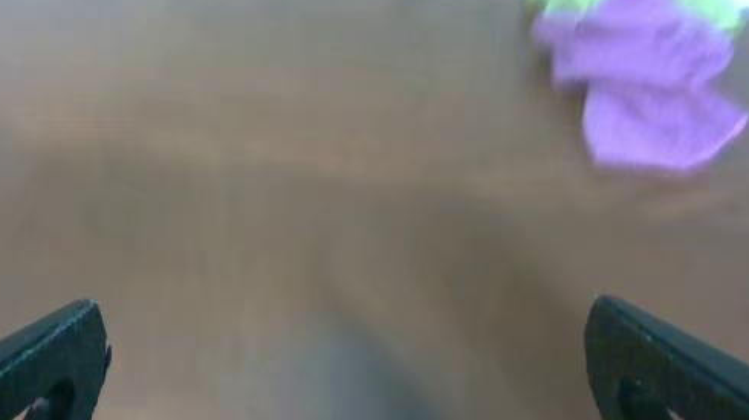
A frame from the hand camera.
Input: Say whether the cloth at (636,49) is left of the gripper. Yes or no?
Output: No.
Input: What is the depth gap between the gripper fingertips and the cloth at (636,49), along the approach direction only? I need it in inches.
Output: Roughly 13.5 in.
